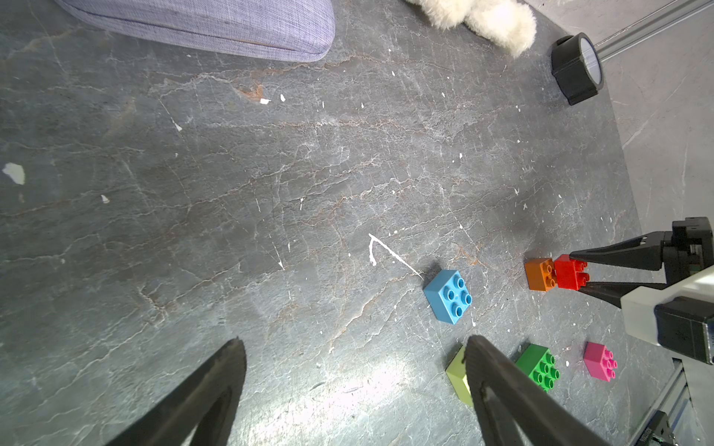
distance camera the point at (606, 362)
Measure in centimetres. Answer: 34.3 centimetres
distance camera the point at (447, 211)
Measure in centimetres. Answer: 26.0 centimetres
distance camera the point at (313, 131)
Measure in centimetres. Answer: 19.8 centimetres
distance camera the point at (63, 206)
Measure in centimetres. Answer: 12.4 centimetres
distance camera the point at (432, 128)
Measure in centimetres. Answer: 26.8 centimetres
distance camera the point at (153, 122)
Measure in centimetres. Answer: 14.8 centimetres
